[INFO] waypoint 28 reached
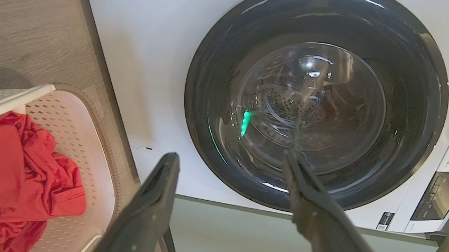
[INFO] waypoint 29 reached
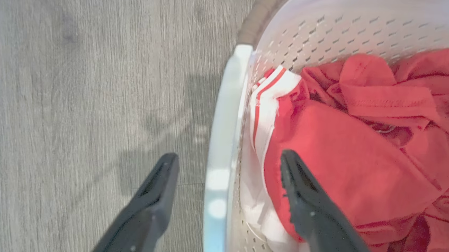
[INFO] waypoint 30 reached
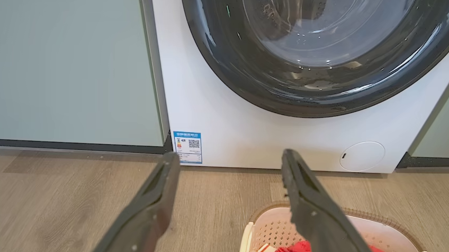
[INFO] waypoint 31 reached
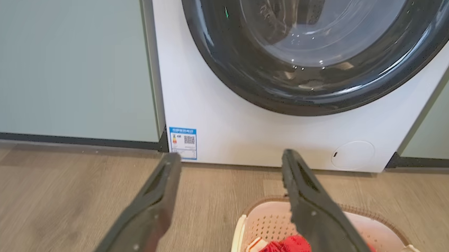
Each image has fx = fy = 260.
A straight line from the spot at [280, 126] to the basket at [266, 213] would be 22 cm long.
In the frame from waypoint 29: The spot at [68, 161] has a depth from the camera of 28 cm.
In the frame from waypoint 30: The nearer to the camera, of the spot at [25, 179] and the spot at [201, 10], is the spot at [201, 10].
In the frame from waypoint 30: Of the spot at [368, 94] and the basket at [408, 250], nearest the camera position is the basket at [408, 250].
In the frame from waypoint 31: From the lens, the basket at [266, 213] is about 50 cm away.
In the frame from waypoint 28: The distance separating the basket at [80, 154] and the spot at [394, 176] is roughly 60 cm.
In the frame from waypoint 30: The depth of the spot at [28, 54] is 54 cm.
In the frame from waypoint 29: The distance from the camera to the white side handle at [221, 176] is 11 cm.
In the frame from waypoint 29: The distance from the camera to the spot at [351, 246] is 6 cm.
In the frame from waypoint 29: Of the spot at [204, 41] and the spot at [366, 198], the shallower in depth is the spot at [366, 198].
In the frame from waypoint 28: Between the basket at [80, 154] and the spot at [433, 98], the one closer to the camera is the spot at [433, 98].
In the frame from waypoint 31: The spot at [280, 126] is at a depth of 63 cm.
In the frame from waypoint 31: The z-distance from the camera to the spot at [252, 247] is 51 cm.
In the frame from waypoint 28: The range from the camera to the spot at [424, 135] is 43 cm.
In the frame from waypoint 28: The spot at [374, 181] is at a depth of 52 cm.
